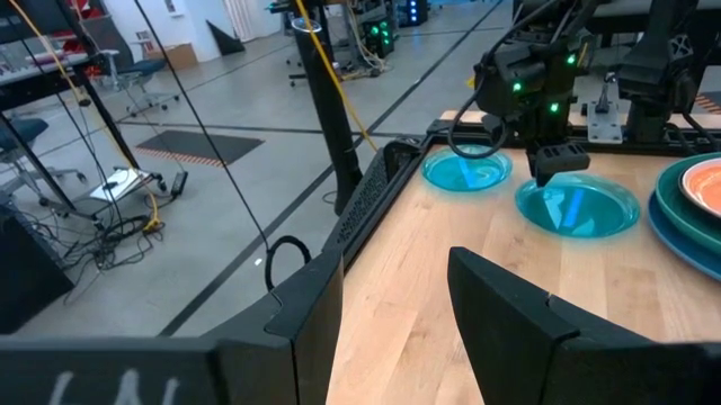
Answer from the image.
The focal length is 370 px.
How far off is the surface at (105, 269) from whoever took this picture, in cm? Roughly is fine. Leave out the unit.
208
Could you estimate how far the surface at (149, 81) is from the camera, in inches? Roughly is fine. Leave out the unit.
214
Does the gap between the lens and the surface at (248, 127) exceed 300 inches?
no
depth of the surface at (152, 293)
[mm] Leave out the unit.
1852
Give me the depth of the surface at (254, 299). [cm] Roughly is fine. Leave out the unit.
170
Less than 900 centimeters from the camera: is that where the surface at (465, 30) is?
yes
